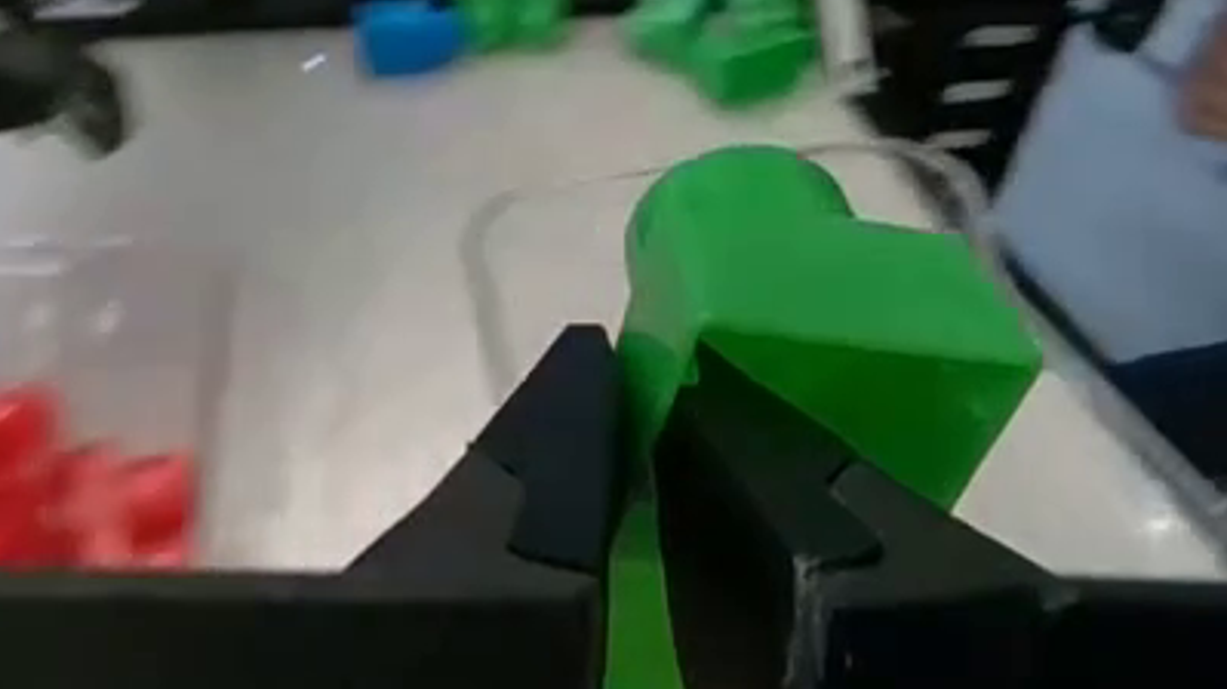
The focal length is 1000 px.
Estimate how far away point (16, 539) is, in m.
0.255
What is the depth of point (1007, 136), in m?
0.727
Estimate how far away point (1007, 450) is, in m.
0.371
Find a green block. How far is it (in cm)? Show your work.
Position in the image: (512, 7)
Edge pixels: (460, 13), (571, 8)
Size in the image = √((571 − 460)² + (13 − 8)²) = 111 px
Physical size ≈ 6.4 cm
Distance from the camera = focal length × physical size ÷ size in the image = 1000 × 6.4 ÷ 111 = 57.7 cm
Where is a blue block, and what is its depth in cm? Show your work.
Position in the image: (410, 32)
Edge pixels: (359, 42), (466, 30)
Size in the image = √((466 − 359)² + (42 − 30)²) = 108 px
Physical size ≈ 6.0 cm
Distance from the camera = focal length × physical size ÷ size in the image = 1000 × 6.0 ÷ 108 = 55.6 cm
